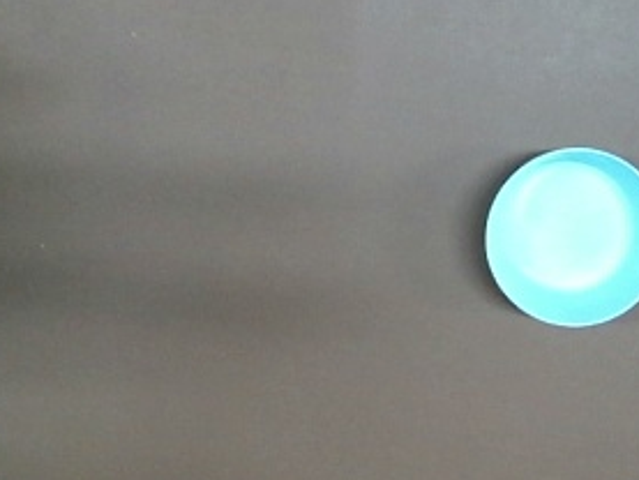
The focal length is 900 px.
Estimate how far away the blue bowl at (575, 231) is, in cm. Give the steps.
Actual size ≈ 12.2 cm
Edges: (575, 148), (575, 326)
Apparent size = 326 − 148 = 178 px
Depth = focal length × actual size / apparent size = 900 × 12.2 / 178 = 61.7 cm
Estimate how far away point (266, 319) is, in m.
0.642
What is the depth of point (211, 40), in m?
0.621
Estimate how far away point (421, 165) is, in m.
0.628
